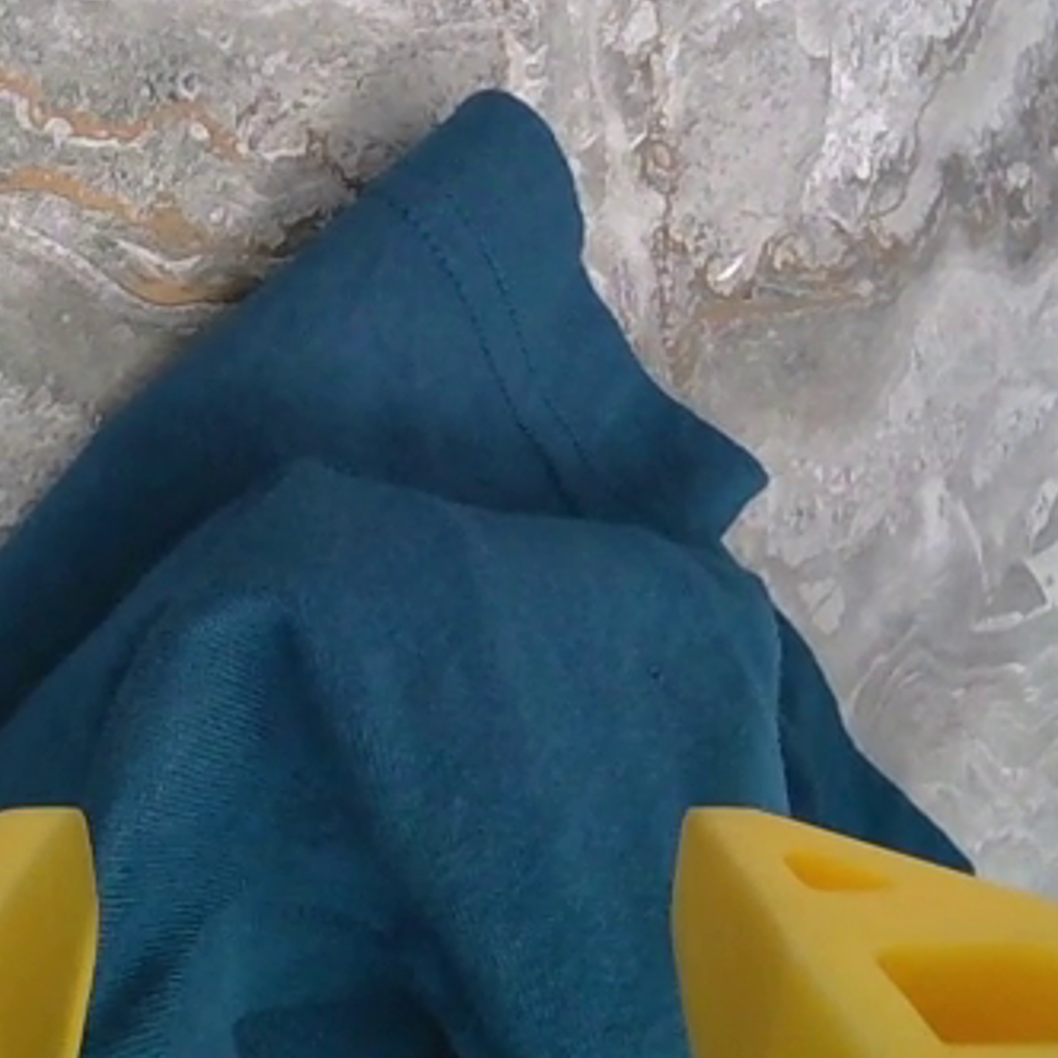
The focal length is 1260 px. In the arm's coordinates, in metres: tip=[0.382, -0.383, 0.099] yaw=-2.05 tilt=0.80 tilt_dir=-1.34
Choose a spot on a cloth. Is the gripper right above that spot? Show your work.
Cloth: pixel (384, 645)
Where the gripper would land: (133, 771)
Offset right in the picture ≈ 0.027 m
Offset up in the picture ≈ 0.011 m
Picture right, in the arm's axes = (cos(yaw), sin(yaw)) = (cos(-2.05), sin(-2.05)) = (-0.461, -0.887)
Picture up, in the arm's axes = (-sin(yaw), cos(yaw)) = (0.887, -0.461)
Move = offset right · picture right + offset up · picture up = 0.027 · (-0.461, -0.887) + 0.011 · (0.887, -0.461) = (-0.003, -0.029) m
New position = tip + move = (0.382, -0.383) + (-0.003, -0.029) = (0.379, -0.412) m
Distance to move = √((-0.003)² + (-0.029)²) = 0.029 m
Lined up (within 0.02 m)? 0.029 ≥ 0.02, so no
